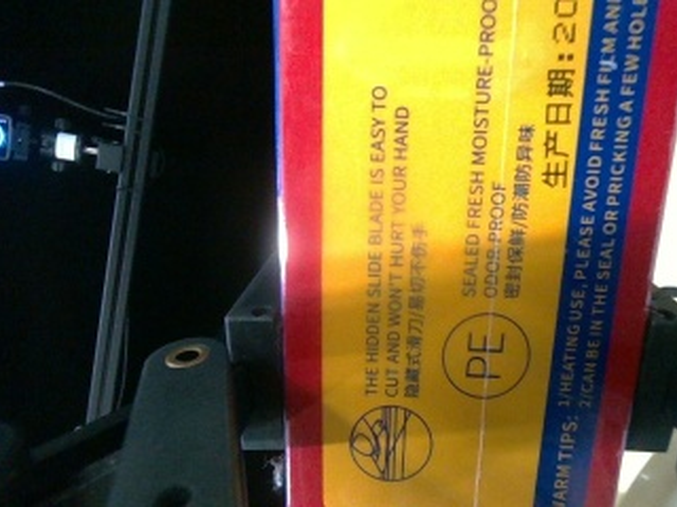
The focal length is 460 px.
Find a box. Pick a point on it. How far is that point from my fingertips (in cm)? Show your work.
Where the fingertips would meet: at (429, 280), depth ≈ 11.2 cm
Box: at (485, 254), depth ≈ 6.9 cm
Ahead = object depth - fingertip depth = 6.9 - 11.2 = -4.3 cm
Right of the fingertips ≈ 0.5 cm
Down from the fingertips ≈ -0.6 cm
Distance = √(ahead² + right² + down²) = √((-4.3)² + 0.5² + (-0.6)²) = 4.4 cm
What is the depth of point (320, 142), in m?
0.065
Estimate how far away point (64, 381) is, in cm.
81.3
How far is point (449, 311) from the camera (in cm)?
7.1
